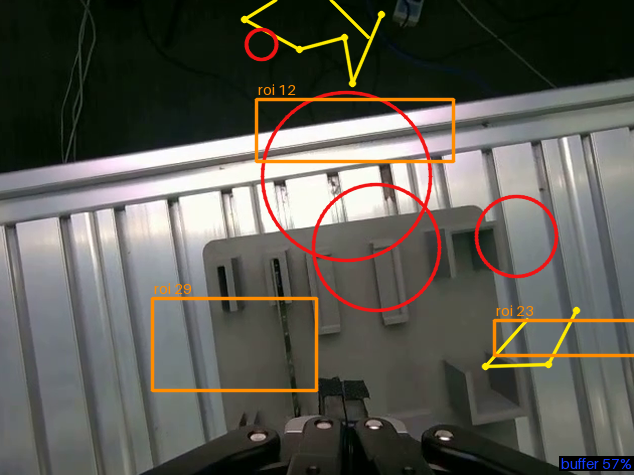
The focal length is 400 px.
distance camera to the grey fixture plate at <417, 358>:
286 mm.
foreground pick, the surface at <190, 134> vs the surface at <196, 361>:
The surface at <196, 361>.
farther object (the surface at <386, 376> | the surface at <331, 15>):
The surface at <331, 15>.
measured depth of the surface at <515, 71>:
1173 mm.
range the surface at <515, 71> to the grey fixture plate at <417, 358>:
1175 mm.
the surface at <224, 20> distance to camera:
1143 mm.
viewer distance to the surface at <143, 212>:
292 mm.
